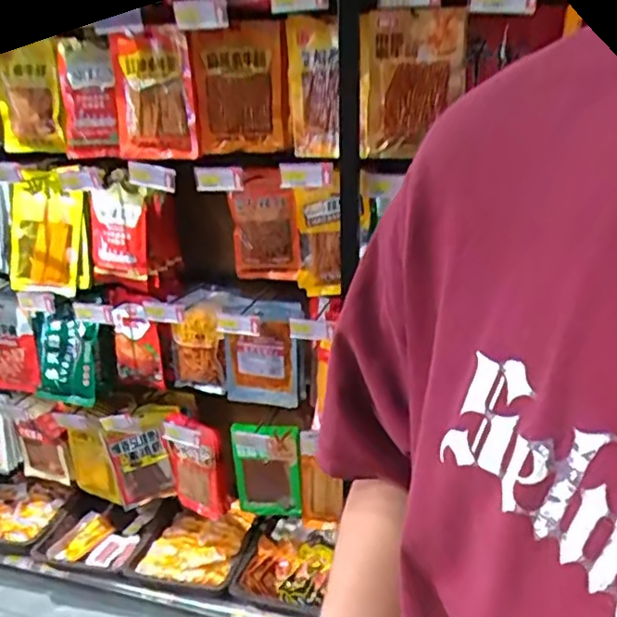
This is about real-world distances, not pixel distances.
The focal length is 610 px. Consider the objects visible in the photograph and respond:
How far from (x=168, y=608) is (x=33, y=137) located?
1.201 m

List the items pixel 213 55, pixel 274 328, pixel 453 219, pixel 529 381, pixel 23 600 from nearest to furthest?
pixel 529 381 < pixel 453 219 < pixel 213 55 < pixel 274 328 < pixel 23 600

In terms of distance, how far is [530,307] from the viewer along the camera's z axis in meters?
0.245

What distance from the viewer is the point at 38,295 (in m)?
1.377

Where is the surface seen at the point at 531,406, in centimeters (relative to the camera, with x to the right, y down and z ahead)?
(8.9, 3.9, 24.2)

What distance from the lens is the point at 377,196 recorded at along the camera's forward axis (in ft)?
3.721

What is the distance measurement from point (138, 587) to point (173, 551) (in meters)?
0.122

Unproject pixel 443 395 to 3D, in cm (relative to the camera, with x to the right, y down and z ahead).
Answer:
(6.4, 4.1, 28.8)

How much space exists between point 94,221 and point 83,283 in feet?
0.557

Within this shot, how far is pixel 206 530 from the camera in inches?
67.32

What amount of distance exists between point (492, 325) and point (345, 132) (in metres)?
0.808

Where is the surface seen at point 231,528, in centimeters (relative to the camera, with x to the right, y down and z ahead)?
(-22.0, 62.5, 172.0)

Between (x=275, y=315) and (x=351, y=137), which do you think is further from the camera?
(x=275, y=315)

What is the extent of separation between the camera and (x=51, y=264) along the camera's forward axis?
1459 mm

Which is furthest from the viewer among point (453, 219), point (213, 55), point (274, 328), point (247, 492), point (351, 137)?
point (247, 492)

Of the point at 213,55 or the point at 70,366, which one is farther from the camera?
the point at 70,366

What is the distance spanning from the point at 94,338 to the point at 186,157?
527 millimetres

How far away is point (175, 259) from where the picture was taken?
4.973 ft

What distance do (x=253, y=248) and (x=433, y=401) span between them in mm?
1135

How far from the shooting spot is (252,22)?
1148 mm

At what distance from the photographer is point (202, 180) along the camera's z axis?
3.716ft

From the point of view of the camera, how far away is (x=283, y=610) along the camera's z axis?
151.1cm

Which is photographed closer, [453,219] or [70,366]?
[453,219]
